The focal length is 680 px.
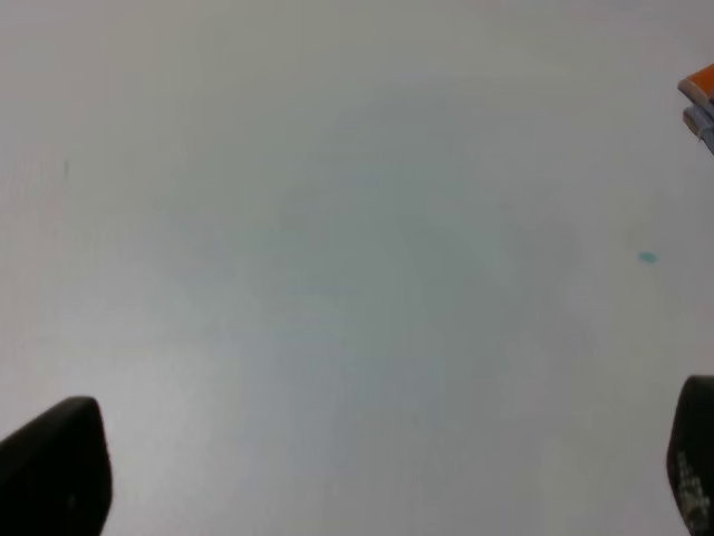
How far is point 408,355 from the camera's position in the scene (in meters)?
0.350

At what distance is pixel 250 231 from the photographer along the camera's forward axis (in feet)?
1.248

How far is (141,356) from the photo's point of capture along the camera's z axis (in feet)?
1.142

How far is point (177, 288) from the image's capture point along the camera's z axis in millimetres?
364

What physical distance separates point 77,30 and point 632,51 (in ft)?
1.181

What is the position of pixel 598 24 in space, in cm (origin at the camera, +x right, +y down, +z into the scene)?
(16.3, -16.0, 45.7)

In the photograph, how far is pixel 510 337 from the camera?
0.357m

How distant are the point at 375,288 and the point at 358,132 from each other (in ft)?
0.341

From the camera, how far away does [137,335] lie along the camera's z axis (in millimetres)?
353

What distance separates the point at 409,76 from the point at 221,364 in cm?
21.6

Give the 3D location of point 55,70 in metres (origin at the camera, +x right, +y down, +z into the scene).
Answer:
(-0.188, -0.120, 0.428)

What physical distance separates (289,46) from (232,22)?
4.2 centimetres

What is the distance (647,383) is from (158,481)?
245 millimetres

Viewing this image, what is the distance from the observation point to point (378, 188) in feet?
1.296

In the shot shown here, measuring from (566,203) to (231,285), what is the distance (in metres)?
0.198

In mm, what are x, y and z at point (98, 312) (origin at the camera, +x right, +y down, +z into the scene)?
(-134, 25, 358)

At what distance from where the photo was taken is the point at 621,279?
0.376 meters

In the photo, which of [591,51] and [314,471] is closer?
[314,471]

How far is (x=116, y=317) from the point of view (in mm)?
357

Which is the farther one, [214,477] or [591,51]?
[591,51]
